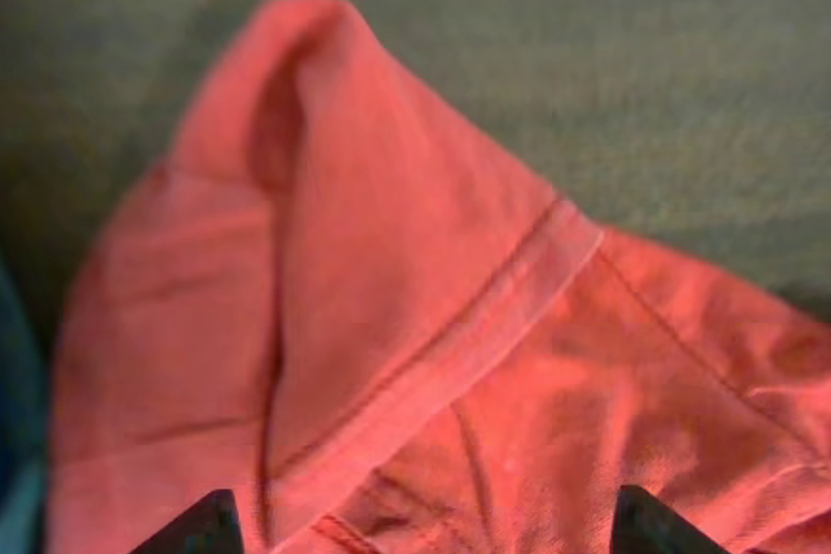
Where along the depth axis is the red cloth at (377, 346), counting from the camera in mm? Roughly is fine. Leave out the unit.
144

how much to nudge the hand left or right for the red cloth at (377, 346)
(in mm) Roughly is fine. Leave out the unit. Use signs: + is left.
+12

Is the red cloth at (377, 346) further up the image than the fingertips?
yes

